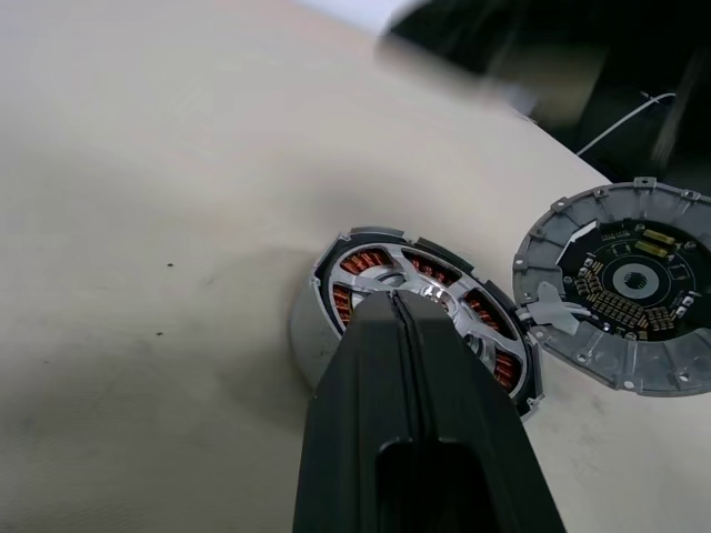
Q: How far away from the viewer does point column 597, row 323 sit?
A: 0.146 m
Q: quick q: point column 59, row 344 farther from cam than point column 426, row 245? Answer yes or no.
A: no
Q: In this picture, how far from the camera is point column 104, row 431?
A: 0.104 m
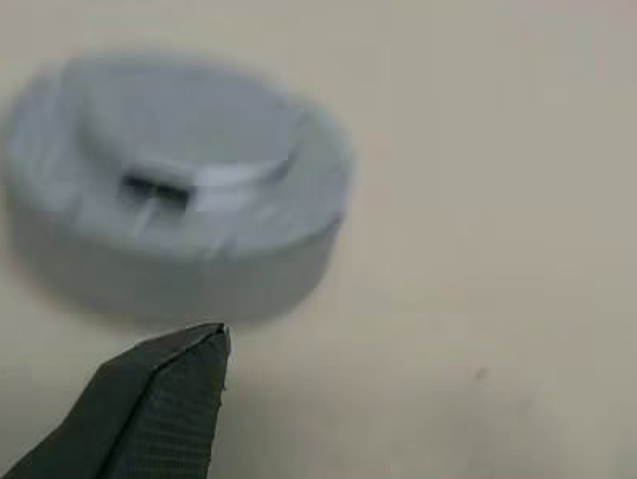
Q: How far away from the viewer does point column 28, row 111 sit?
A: 0.156 m
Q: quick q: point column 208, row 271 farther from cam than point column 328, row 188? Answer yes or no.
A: no
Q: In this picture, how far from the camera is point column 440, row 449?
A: 0.150 m
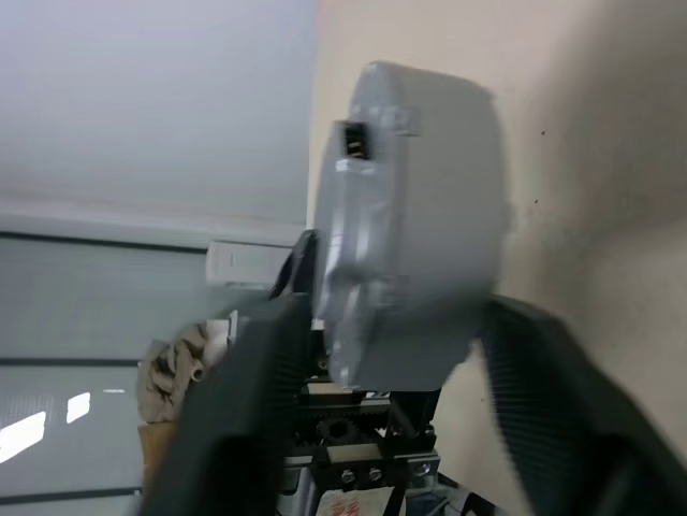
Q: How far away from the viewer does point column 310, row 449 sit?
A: 0.146 m
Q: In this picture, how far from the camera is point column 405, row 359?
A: 0.091 m
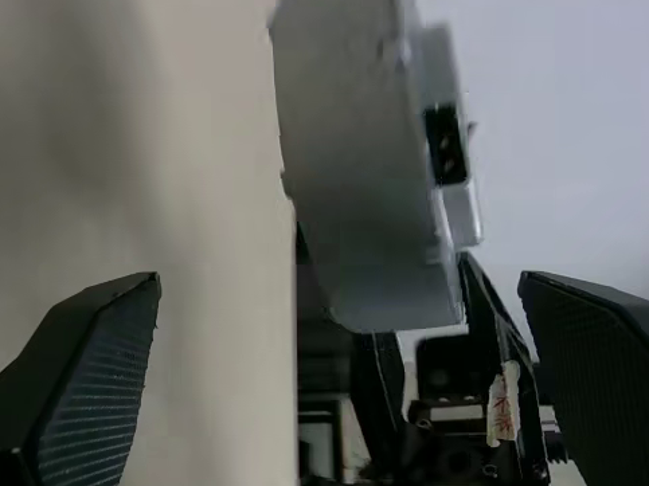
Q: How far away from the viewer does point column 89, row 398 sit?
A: 0.067 m
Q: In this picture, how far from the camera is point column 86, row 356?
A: 0.066 m
